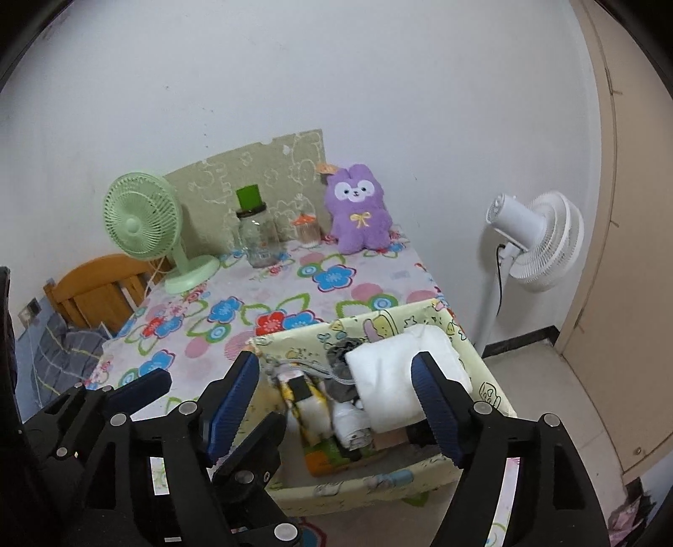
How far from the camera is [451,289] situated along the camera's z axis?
2.690 ft

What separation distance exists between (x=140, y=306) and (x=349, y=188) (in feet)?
2.04

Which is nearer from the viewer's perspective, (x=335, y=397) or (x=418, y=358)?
(x=418, y=358)

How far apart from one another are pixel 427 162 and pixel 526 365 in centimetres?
106.8

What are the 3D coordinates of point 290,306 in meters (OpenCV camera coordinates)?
(-0.076, 0.031, 0.447)

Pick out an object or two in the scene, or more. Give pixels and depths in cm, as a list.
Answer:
- box (484, 370): 16.7 cm
- white cloth (400, 379): 16.7 cm
- plush (360, 211): 54.5 cm

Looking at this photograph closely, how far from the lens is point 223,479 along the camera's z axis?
0.07 meters

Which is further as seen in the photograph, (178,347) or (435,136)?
(435,136)

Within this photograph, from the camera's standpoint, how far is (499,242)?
72.8cm

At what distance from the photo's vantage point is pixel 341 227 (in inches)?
22.01

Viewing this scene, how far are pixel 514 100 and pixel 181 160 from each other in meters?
0.98

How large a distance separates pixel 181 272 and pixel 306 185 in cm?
40.6

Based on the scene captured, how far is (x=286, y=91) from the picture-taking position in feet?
1.61

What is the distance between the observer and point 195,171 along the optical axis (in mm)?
585

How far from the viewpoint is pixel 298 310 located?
434 mm

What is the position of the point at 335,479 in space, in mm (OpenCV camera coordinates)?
(1, 173, 189)

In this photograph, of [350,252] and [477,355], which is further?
[350,252]

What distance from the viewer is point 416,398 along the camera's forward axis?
15.6 cm
